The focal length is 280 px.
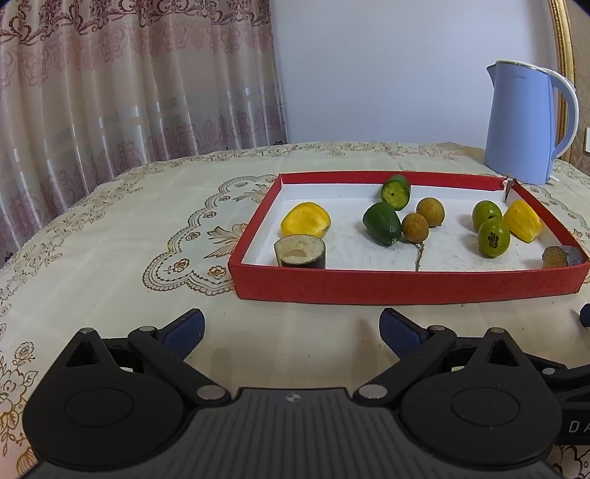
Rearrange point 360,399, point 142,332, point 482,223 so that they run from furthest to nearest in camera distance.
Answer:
point 482,223 → point 142,332 → point 360,399

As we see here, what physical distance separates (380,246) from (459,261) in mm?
75

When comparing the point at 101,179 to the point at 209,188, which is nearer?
the point at 209,188

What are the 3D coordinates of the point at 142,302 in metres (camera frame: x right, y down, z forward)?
(-0.129, 0.050, 0.207)

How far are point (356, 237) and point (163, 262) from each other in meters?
0.192

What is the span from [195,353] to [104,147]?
86.4cm

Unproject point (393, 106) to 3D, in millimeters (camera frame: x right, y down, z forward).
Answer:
(439, -605, 1043)

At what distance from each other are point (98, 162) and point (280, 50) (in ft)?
3.152

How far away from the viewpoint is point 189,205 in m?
0.374

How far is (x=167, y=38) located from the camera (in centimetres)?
69.4

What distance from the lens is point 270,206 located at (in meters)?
0.289

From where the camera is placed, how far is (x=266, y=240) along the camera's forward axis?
10.60 inches

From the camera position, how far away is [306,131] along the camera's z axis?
4.197ft

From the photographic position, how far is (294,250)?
0.190 m

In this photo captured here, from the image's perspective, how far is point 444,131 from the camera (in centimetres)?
100.7

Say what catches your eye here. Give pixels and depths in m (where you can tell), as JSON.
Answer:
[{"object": "shallow red tray", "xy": [406, 285], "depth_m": 0.167}, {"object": "light blue kettle", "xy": [524, 125]}]

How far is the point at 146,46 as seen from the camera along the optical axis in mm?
686

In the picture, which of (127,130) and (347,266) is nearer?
(347,266)
